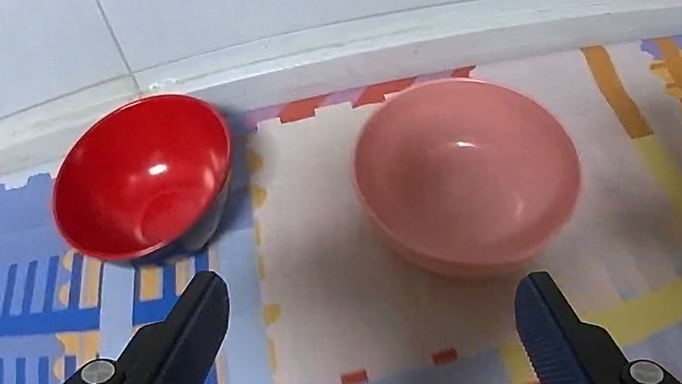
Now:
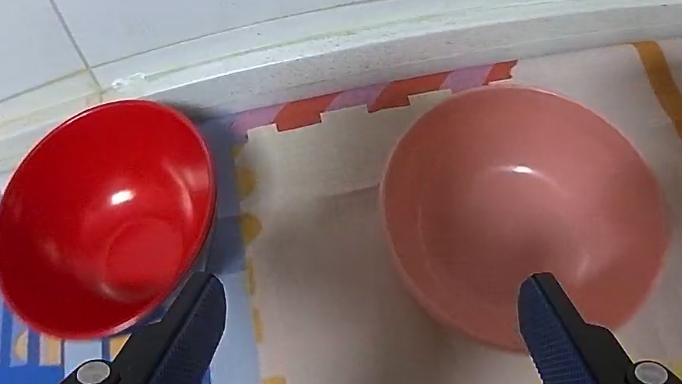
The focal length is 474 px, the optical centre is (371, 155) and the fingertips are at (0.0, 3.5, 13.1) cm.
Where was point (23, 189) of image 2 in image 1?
[77, 162]
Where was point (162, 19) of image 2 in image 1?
[191, 35]
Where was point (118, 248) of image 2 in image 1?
[152, 211]
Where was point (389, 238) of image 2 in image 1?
[363, 201]
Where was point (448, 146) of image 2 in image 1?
[408, 128]
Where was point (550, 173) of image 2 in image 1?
[493, 147]
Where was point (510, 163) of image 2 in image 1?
[459, 140]
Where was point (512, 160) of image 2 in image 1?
[460, 138]
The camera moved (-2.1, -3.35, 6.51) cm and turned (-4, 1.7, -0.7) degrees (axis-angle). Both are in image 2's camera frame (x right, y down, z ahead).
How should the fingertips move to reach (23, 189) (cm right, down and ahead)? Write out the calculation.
In image 1: (77, 162)
Lens distortion: too large to triangulate
Depth ≈ 18.9 cm
Right of the camera ≈ -17.4 cm
Down from the camera ≈ 1.7 cm
From the fingertips = (right, down, depth) − fingertips = (-17.4, 1.7, 18.9) − (0.0, 3.5, 13.1) = (-17.4, -1.8, 5.8) cm
Between the fingers? no
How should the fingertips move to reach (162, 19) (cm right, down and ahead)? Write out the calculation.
In image 1: (191, 35)
Lens distortion: significant, but it mostly cancels in the depth
Without the rotation = (191, 35) rotated by (4, -1.7, 0.7) degrees = (173, -5)
Parallax in y = -5 − 19 = -24 px
Pixels from centre = -5 − 155 = -160 px
Depth = (focal length × move down − pixels from centre × move ahead) / parallax = (474 × (-3.35) − (-160) × 6.51) / (-24) = (-1587.9 − (-1041.6)) / (-24) = -546.3 / (-24) = 22.8 cm
Right of the camera ≈ -11.2 cm
Down from the camera ≈ -7.2 cm
From the fingertips = (right, down, depth) − fingertips = (-11.2, -7.2, 22.8) − (0.0, 3.5, 13.1) = (-11.2, -10.7, 9.7) cm
Between the fingers? no
